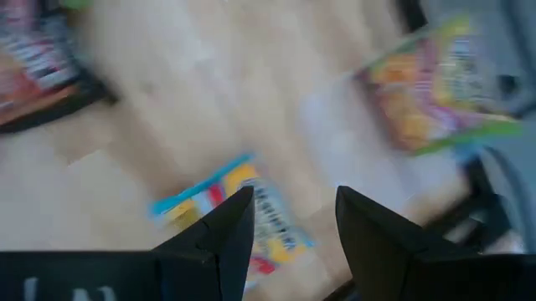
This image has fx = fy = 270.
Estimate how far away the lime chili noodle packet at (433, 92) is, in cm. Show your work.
Real size ~ 12.7 cm
Endpoints: (409, 37), (456, 142)
Size in the image = sqrt((456 - 409)**2 + (142 - 37)**2) = 115 px
Distance = focal length * real size / size in the image = 270 * 12.7 / 115 = 29.8 cm
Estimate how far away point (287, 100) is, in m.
0.310
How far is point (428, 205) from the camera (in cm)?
37.1
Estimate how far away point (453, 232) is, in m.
0.364
